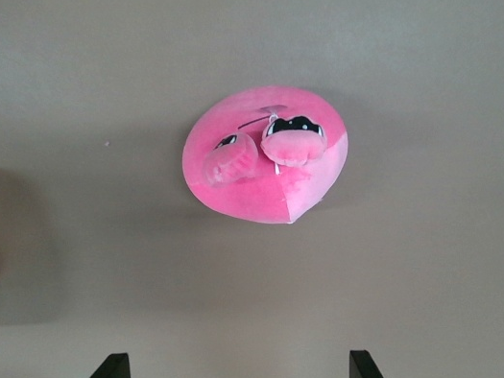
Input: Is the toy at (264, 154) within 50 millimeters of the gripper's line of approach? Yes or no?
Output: No
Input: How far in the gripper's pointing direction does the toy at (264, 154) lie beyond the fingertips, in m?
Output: Around 0.188 meters
